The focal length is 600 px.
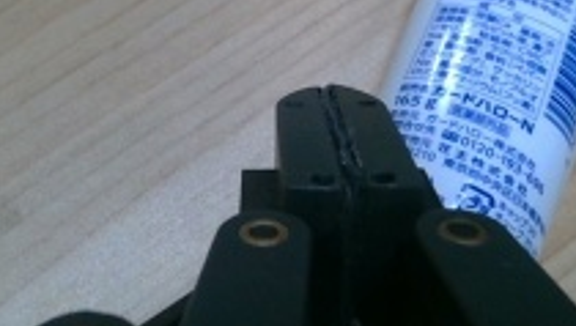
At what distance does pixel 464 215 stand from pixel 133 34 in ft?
0.337

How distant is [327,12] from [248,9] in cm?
2.1

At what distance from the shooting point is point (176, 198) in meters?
0.139

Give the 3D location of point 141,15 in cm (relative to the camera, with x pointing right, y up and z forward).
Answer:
(-3.8, 3.9, 15.1)

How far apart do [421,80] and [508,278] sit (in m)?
0.077

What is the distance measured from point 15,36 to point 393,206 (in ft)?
0.373

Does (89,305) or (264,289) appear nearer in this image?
(264,289)

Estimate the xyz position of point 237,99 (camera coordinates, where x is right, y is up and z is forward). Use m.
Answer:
(-0.013, 0.016, 0.146)

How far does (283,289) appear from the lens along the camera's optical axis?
6.4 centimetres

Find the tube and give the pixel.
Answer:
(519, 34)

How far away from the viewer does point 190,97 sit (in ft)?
0.478

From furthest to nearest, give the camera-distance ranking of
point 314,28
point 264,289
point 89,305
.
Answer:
point 314,28, point 89,305, point 264,289

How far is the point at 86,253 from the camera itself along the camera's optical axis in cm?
13.5

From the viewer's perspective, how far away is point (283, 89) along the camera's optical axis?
148mm

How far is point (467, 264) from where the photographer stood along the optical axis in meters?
0.069

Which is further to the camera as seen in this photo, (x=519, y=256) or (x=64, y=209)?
(x=64, y=209)

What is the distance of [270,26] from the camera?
0.152 metres

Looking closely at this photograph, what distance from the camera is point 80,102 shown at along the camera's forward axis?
14.4cm
